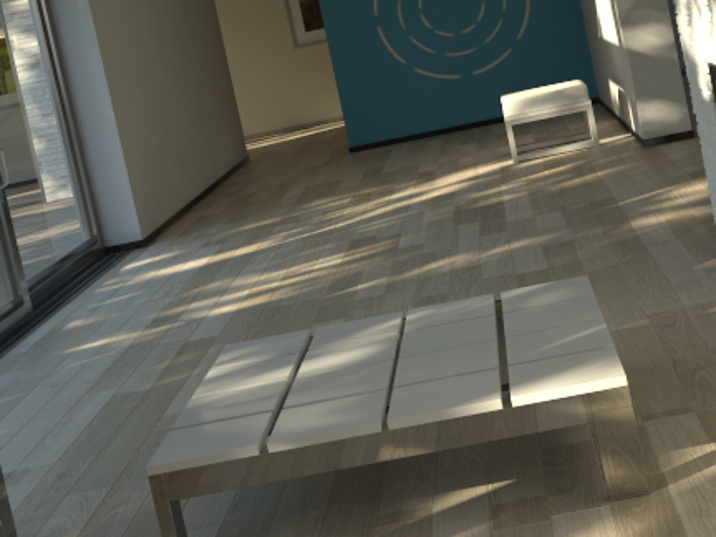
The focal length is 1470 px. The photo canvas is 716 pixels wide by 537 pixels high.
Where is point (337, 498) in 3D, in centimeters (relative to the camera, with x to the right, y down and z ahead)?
(-6, 63, 417)

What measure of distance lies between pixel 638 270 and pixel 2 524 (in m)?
3.20

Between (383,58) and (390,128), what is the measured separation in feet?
2.07

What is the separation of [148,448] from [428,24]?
845 cm

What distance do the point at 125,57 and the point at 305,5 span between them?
6.66m

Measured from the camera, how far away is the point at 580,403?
3.66 metres

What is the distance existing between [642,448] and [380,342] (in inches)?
35.6

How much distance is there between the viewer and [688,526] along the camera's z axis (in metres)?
3.45

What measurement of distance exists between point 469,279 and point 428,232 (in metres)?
1.49

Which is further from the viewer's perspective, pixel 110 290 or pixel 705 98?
pixel 110 290

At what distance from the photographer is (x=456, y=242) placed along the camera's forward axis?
767cm

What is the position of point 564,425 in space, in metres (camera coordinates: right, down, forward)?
(0.51, 0.38, 3.67)

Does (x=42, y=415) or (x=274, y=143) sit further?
(x=274, y=143)

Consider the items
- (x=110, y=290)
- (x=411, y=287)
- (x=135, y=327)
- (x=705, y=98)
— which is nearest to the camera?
(x=705, y=98)

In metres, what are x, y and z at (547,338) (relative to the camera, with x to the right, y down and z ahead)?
(0.53, 0.19, 4.14)

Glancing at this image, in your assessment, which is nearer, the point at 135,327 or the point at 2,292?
the point at 135,327

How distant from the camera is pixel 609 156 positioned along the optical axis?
31.4ft

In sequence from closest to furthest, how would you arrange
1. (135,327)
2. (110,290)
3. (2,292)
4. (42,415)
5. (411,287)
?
(42,415) → (411,287) → (135,327) → (2,292) → (110,290)

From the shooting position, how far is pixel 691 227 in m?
6.75

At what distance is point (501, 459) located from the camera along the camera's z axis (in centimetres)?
418

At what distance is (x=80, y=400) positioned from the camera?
19.7ft

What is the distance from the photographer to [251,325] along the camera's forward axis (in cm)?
672

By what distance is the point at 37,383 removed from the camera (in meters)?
6.49
